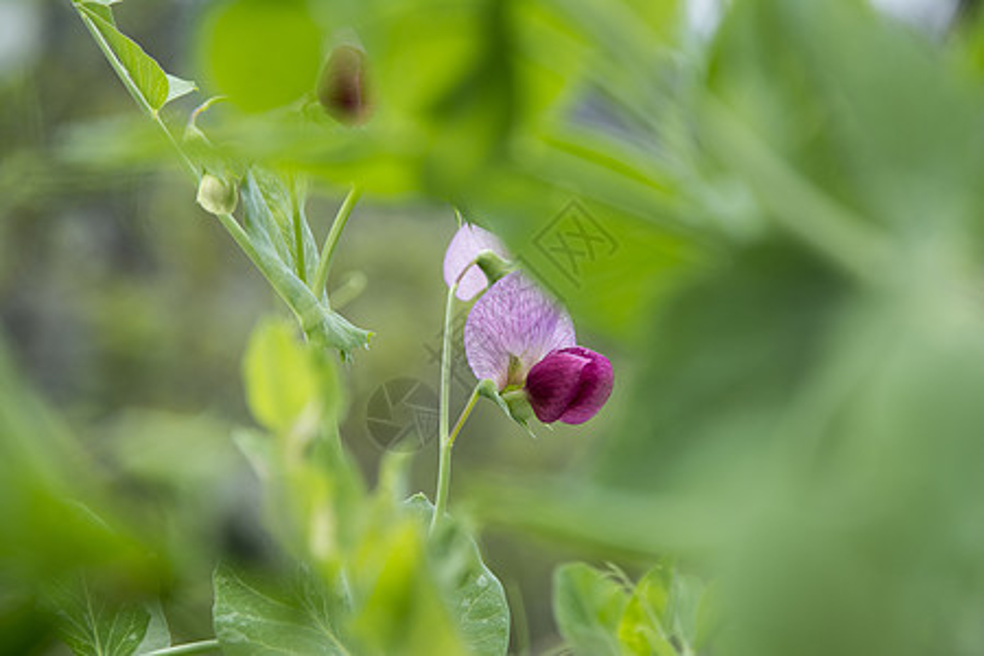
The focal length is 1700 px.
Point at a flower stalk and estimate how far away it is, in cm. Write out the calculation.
Position in the image: (444, 414)
Opposite edges: (431, 530), (455, 280)
Span in the image = sqrt((455 - 431)**2 + (530 - 280)**2) = 251 px
Real span ~ 4.2 cm
Distance from the camera = focal length * real span / span in the image = 1700 * 4.2 / 251 = 28.4 cm
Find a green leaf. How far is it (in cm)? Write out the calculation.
Position in the image: (289, 278)
Opposite edges: (243, 184), (346, 357)
Span in the image = sqrt((346 - 243)**2 + (357 - 184)**2) = 201 px
Real span ~ 3.5 cm
Distance from the camera = focal length * real span / span in the image = 1700 * 3.5 / 201 = 29.6 cm
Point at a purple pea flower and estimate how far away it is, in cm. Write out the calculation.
Position in the image: (534, 353)
Opposite edges: (479, 300), (595, 412)
Span in the image = sqrt((595 - 479)**2 + (412 - 300)**2) = 161 px
Real span ~ 3.0 cm
Distance from the camera = focal length * real span / span in the image = 1700 * 3.0 / 161 = 31.7 cm
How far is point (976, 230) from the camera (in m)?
0.184
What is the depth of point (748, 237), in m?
0.185
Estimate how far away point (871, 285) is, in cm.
18.1
